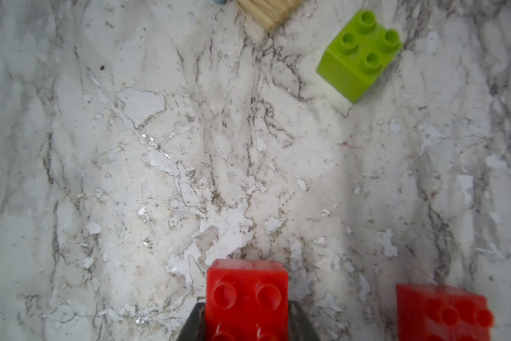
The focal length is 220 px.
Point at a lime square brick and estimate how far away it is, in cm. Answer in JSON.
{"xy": [365, 46], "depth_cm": 12.1}
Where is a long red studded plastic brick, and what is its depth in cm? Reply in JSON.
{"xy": [445, 316], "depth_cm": 10.3}
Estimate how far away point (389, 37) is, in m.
0.120
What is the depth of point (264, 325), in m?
0.079
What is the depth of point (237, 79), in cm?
13.9
